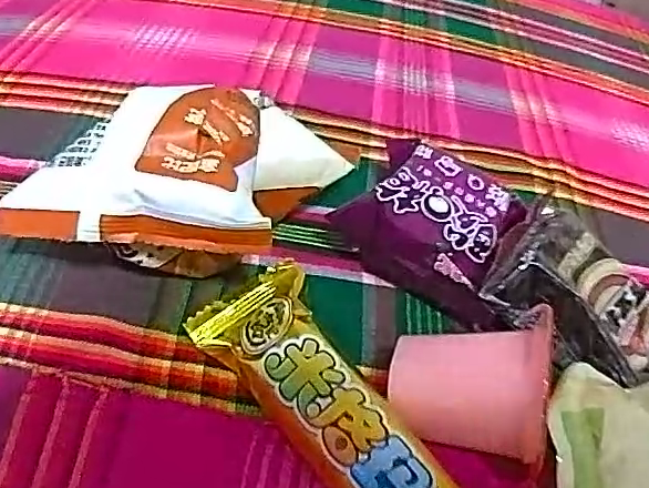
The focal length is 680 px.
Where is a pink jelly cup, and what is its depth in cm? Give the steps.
Position in the image: (473, 392)
Edge pixels: (388, 375), (549, 390)
Apparent size = sqrt((549 - 388)^2 + (390 - 375)^2) = 162 px
Actual size: about 4.1 cm
Distance from the camera = focal length * actual size / apparent size = 680 * 4.1 / 162 = 17.2 cm
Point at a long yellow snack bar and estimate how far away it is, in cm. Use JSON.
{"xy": [387, 474], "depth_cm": 15.6}
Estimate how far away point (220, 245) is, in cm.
17.6
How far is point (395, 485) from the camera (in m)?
0.15
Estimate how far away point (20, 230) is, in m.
0.17
